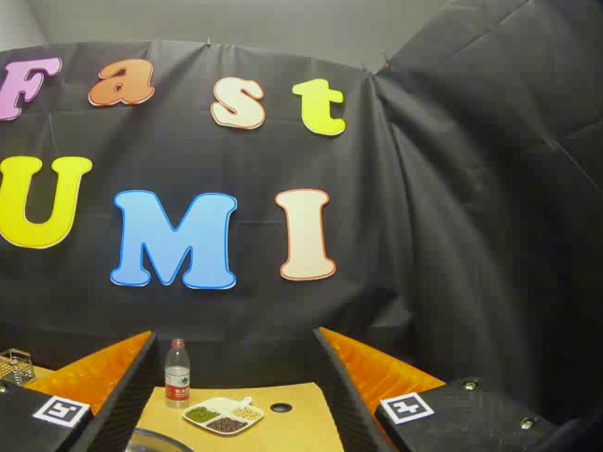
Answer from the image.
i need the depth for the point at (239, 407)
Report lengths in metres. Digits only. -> 0.578
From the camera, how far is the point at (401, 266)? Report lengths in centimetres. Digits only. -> 86.0
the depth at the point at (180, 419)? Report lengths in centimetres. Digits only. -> 50.1
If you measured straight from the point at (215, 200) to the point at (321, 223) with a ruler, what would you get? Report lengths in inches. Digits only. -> 12.6
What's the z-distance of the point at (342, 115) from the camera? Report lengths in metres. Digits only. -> 1.047
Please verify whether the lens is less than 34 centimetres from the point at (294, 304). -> No.
